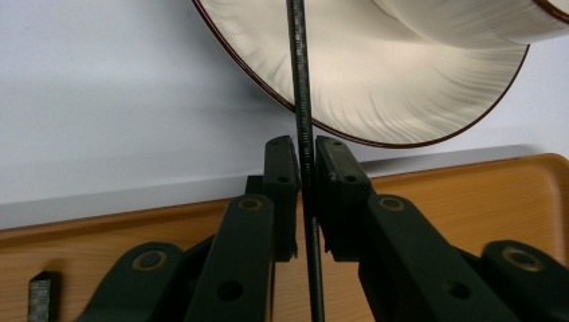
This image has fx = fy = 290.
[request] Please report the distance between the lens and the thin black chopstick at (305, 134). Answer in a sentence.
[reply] Measured from the camera, the thin black chopstick at (305, 134) is 86 millimeters away.
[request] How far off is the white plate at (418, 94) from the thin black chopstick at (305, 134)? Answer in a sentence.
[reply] The direct distance between the thin black chopstick at (305, 134) and the white plate at (418, 94) works out to 83 millimeters.
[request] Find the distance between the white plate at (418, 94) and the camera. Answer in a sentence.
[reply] In camera coordinates, the white plate at (418, 94) has a depth of 140 millimeters.
